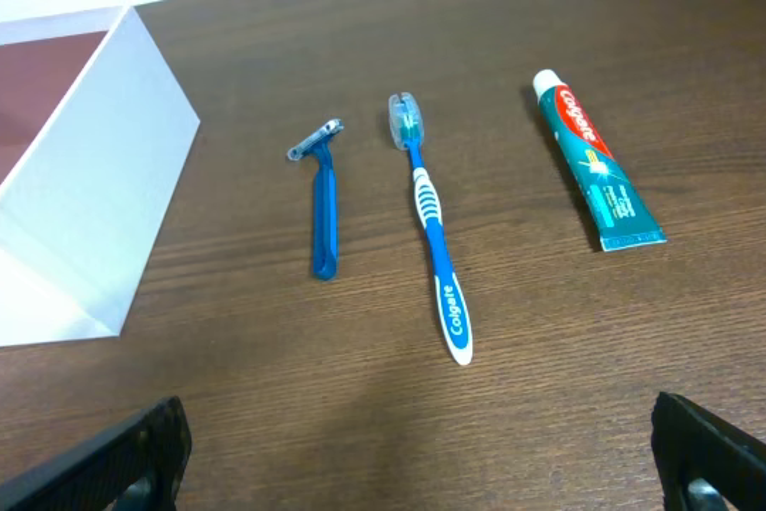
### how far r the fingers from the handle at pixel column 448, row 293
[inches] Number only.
5.6

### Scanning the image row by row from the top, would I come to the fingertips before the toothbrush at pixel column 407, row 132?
no

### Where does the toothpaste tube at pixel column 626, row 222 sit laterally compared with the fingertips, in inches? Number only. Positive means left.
-4.5

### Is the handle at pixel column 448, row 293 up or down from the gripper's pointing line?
down

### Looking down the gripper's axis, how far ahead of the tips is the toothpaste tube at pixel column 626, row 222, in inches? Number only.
6.2

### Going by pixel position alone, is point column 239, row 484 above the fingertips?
no

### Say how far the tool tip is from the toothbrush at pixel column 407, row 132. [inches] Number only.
9.4

